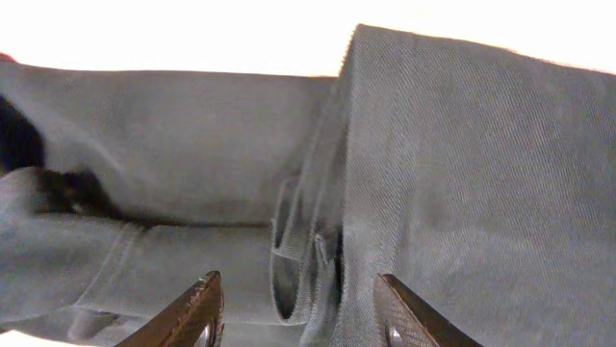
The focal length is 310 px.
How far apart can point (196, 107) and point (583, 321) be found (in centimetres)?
21.6

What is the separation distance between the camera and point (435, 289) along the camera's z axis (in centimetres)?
14.8

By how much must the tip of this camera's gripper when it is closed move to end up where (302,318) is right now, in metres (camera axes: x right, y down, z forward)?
(-0.001, 0.033, 0.050)

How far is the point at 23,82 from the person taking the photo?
17.0 centimetres

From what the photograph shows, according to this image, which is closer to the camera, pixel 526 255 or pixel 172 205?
pixel 526 255

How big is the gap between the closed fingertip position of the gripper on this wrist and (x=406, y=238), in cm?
6.3

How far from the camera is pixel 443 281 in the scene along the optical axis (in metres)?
0.147

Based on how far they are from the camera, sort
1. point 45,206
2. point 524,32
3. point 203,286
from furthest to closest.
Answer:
point 45,206, point 524,32, point 203,286

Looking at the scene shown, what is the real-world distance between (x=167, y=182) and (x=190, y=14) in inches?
3.43

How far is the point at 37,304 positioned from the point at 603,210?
0.259 meters

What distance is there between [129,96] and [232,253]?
10.0 centimetres

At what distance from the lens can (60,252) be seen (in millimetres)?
147

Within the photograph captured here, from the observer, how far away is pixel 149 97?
0.537ft

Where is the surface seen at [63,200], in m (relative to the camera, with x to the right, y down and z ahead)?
(-0.129, 0.015, 0.165)

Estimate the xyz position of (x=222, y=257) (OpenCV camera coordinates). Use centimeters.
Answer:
(-3.9, 4.1, 14.9)

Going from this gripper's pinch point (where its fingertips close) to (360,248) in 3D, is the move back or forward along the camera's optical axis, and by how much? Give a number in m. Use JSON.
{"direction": "forward", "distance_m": 0.043}

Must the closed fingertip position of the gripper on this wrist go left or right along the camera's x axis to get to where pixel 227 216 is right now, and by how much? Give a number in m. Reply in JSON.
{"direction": "left", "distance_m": 0.042}

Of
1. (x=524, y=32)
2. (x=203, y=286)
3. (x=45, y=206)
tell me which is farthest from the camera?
(x=45, y=206)

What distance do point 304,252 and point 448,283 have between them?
7.0cm

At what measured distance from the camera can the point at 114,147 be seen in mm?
169

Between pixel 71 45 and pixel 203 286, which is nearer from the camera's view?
pixel 203 286

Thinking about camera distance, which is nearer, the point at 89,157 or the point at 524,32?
the point at 524,32

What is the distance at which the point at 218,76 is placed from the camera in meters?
0.156

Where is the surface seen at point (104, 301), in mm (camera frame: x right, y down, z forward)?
(-93, 60, 144)

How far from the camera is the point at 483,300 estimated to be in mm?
149

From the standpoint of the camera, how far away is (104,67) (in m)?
0.165

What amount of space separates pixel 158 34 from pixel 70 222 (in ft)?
0.335
